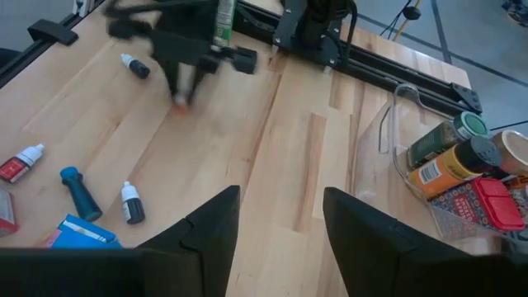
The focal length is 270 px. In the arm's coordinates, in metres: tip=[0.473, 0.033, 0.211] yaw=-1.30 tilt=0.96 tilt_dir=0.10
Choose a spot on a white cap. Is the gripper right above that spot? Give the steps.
White cap: at (30, 155)
Going straight down, the gripper lands at: (222, 275)
Gap right in the image ≈ -0.221 m
Gap up in the image ≈ 0.108 m
Image right, in the arm's axes = (cos(yaw), sin(yaw)) = (cos(-1.30), sin(-1.30)) = (0.267, -0.964)
Image up, in the arm's axes = (-sin(yaw), cos(yaw)) = (0.964, 0.267)
Move = gap right × image right + gap up × image up = -0.221 × (0.267, -0.964) + 0.108 × (0.964, 0.267) = (0.045, 0.242) m
New position = tip + move = (0.473, 0.033) + (0.045, 0.242) = (0.518, 0.275) m
Distance to move = √(0.045² + 0.242²) = 0.246 m
Lined up (within 0.02 m)? 0.246 ≥ 0.02, so no
